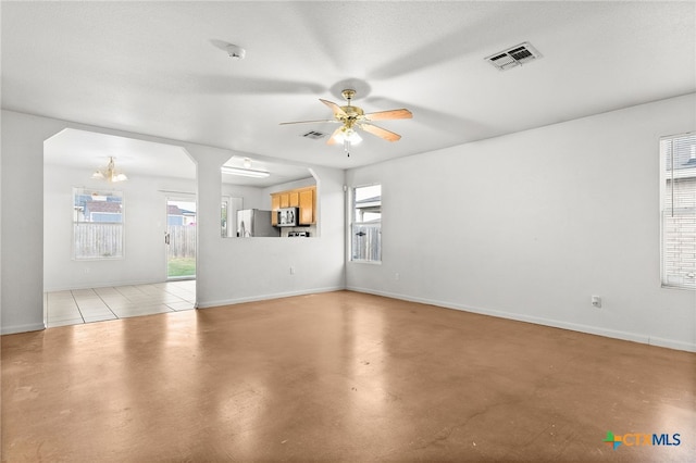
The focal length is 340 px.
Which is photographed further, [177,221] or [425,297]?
[177,221]

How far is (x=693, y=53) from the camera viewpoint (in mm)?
2756

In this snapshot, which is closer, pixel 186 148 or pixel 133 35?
pixel 133 35

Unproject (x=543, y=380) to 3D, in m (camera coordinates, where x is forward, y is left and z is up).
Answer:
(2.72, -1.54, -1.18)

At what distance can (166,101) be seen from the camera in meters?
3.74

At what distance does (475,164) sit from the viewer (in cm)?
523

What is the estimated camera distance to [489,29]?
2457 millimetres

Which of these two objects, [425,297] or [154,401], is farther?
[425,297]

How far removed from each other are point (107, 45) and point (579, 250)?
17.0 feet

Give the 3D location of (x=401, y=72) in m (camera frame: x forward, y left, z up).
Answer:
(3.06, -0.48, 1.41)

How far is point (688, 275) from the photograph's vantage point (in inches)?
139

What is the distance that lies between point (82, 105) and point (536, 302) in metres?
5.99

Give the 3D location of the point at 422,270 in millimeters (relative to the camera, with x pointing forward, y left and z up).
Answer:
(5957, -1289, -668)

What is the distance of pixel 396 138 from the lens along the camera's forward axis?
393cm

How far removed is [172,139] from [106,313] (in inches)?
109

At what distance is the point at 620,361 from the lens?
316 centimetres

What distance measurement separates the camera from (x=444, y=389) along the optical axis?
2.56 metres

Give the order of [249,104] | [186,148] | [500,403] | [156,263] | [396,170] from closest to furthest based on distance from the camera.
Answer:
[500,403]
[249,104]
[186,148]
[396,170]
[156,263]

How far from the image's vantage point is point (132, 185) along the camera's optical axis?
812cm

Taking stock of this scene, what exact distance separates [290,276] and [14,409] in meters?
4.52

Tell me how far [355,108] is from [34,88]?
10.4 feet

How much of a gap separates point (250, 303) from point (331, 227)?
230 centimetres

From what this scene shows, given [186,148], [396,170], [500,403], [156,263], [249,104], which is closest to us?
[500,403]
